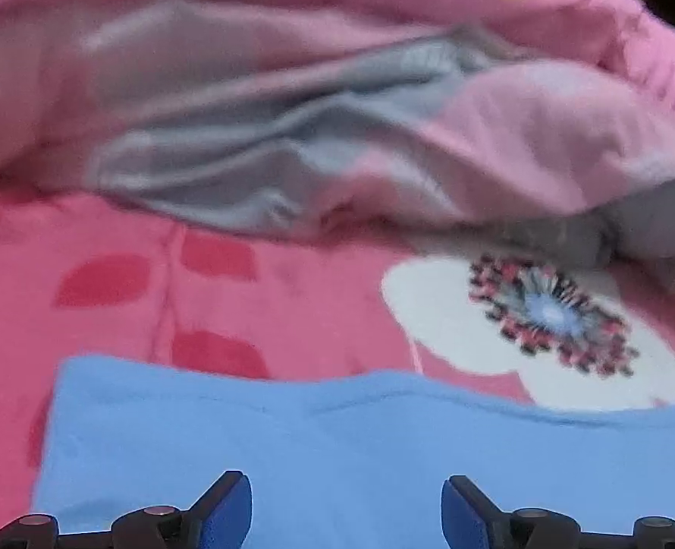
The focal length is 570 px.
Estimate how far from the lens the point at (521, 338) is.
approx. 328 mm

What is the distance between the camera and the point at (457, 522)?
approx. 118 mm

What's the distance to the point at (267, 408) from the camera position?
approx. 211 mm

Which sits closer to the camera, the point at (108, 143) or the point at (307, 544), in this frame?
the point at (307, 544)

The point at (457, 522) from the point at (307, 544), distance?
approx. 63 mm

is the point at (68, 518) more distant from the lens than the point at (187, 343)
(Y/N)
N

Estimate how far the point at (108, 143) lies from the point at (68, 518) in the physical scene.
approx. 228 mm

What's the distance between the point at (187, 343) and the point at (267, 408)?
approx. 58 mm

